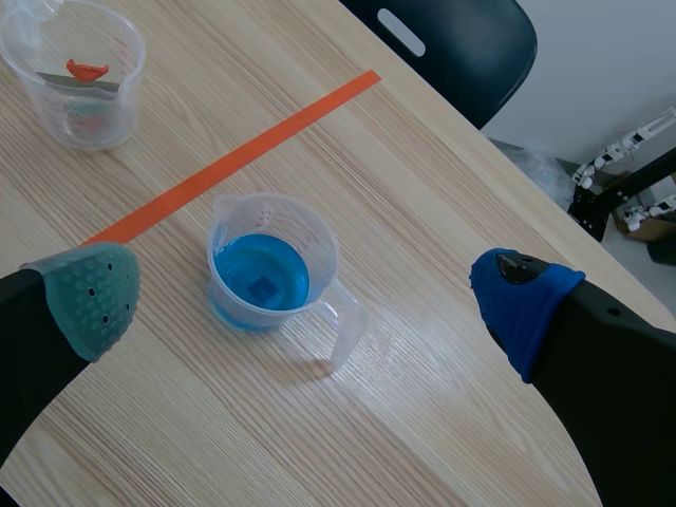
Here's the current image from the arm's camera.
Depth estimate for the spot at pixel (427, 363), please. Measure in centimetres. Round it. 39 cm
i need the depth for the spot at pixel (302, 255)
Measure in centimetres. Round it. 35 cm
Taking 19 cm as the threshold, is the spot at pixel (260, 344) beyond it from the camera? yes
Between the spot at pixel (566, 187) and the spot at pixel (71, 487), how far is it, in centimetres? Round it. 183 cm
